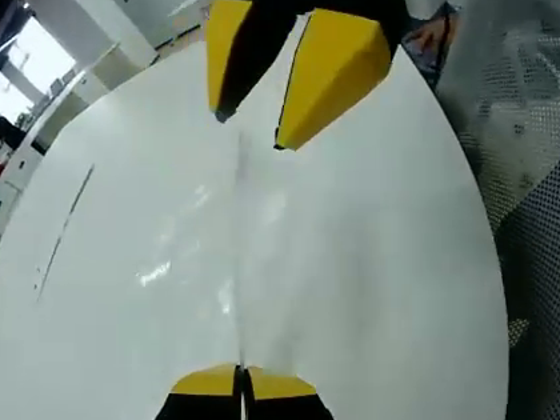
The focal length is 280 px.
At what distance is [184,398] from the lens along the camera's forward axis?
72 millimetres

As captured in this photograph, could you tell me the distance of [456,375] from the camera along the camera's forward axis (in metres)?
0.13

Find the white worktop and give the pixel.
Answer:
(378, 314)

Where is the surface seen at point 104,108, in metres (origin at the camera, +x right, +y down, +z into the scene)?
(-0.534, -0.335, 0.726)

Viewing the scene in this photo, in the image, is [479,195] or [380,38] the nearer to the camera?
[380,38]

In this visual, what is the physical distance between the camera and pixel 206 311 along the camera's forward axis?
0.22 meters

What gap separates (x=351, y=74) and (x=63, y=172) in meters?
0.78

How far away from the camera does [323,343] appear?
6.81 inches

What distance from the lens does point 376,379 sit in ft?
0.48

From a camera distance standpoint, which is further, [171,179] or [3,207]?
[3,207]

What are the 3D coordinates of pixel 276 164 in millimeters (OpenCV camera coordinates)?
(-3, -45, 282)

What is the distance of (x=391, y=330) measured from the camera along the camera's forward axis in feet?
0.53

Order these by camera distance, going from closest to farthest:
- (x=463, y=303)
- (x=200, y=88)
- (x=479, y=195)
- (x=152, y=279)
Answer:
(x=463, y=303)
(x=479, y=195)
(x=152, y=279)
(x=200, y=88)

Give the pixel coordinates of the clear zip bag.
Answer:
(204,227)

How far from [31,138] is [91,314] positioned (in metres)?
2.98

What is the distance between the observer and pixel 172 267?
10.12 inches

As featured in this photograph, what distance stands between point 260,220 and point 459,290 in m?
0.17

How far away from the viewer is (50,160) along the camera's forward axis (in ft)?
2.50

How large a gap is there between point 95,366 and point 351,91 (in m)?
0.33
